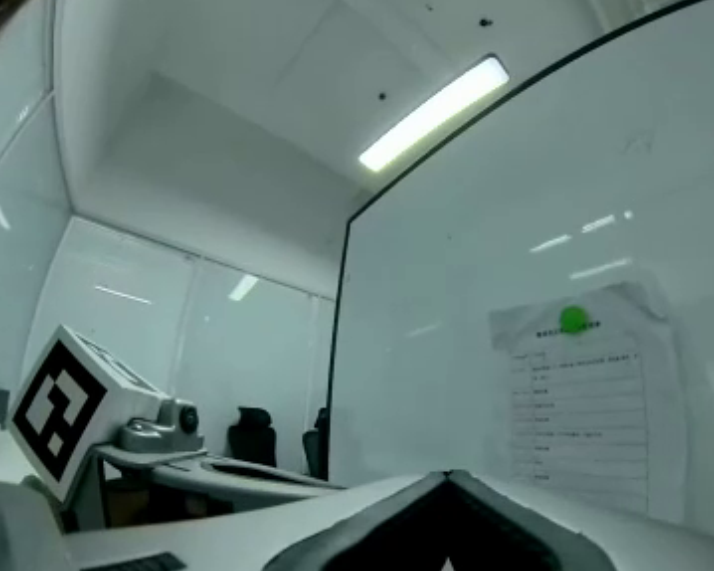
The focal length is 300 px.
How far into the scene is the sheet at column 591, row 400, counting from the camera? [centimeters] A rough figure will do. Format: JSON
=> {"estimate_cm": 22}
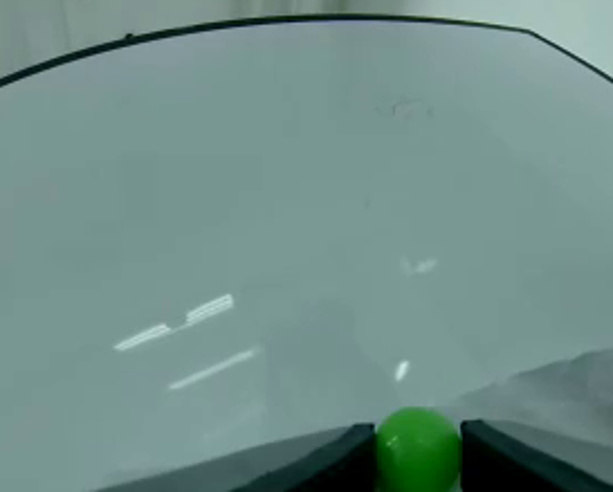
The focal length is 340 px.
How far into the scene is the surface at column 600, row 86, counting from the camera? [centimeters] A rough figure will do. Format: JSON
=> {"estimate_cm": 35}
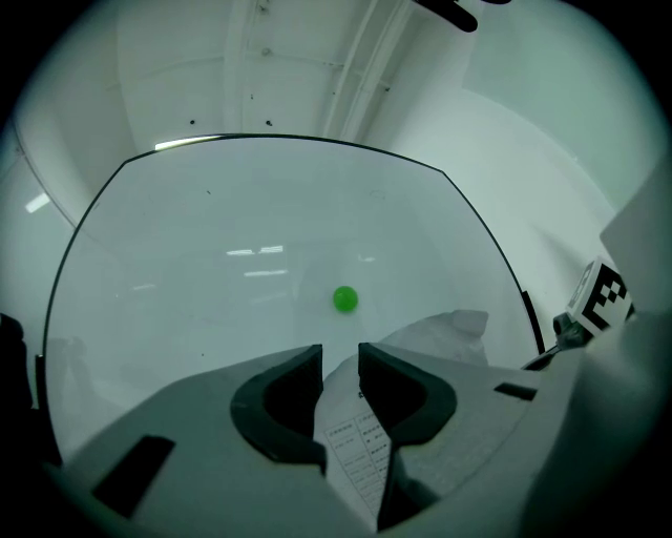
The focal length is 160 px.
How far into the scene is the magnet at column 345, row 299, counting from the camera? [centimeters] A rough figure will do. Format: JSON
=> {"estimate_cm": 18}
